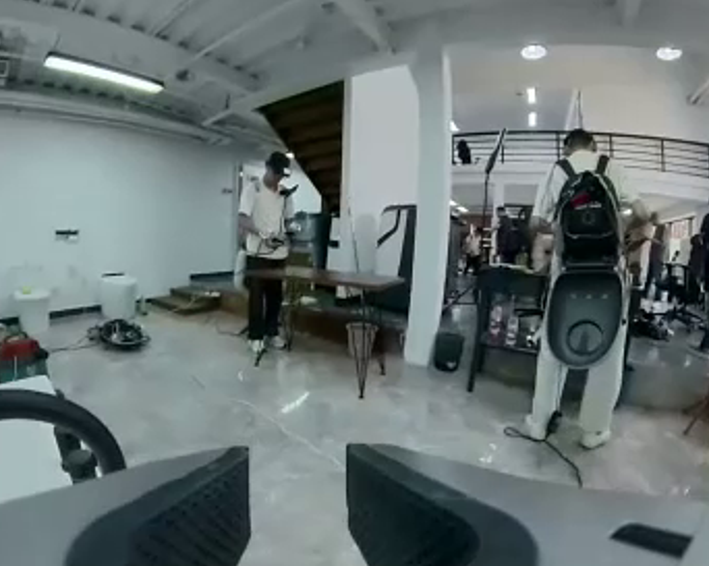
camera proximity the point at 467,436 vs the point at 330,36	point at 467,436
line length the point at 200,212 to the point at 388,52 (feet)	12.3
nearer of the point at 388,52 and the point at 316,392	point at 316,392
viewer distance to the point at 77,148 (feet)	9.5
